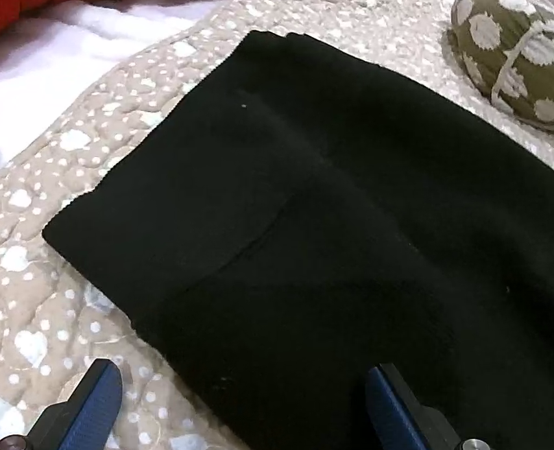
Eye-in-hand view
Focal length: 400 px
Where along the depth axis is pixel <382, 35>, counting from the camera?
0.348 m
What distance is pixel <26, 441> from the camera at?
0.065 m
Pixel <63, 238> and pixel <506, 181>: distance?
0.189 m
Is the distance from the camera to pixel <178, 71> greater than the distance to pixel <63, 238>? (yes/no)
Yes
how far is it pixel <382, 35> to pixel <26, 441>
0.398 m
What distance separates pixel <413, 39> from the camera?
0.366 m
camera to pixel <506, 181> distance pls
0.167 m
